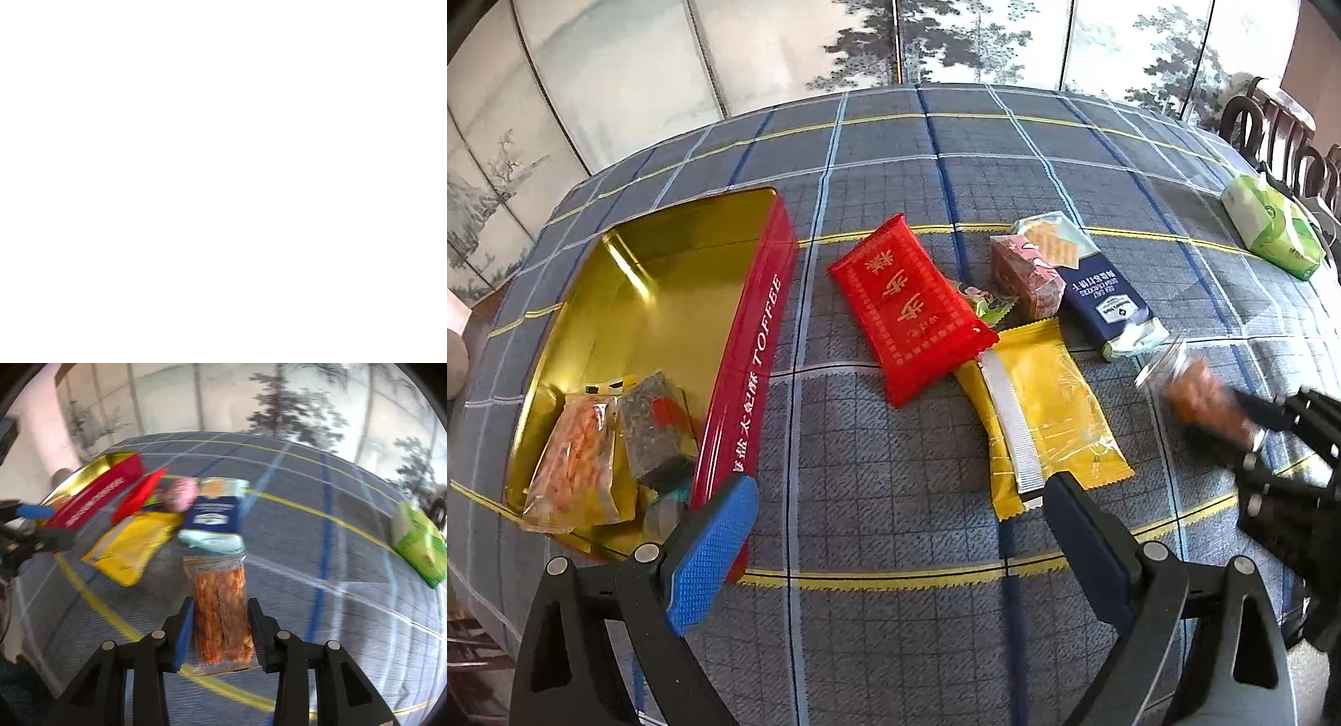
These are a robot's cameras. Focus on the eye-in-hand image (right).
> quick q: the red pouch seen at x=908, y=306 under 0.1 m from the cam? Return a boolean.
False
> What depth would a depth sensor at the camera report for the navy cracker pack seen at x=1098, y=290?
Its depth is about 0.196 m.
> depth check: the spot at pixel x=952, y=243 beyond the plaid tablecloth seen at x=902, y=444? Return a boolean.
True
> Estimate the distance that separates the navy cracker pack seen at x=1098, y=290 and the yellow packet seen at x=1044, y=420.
It's about 0.101 m.
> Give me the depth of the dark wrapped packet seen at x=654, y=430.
The depth is 0.159 m.
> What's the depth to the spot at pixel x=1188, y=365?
Approximately 0.167 m.
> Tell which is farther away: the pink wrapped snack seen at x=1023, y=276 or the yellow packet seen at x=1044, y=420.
The pink wrapped snack is deeper.
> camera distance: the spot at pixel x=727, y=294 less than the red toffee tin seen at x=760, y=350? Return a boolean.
False
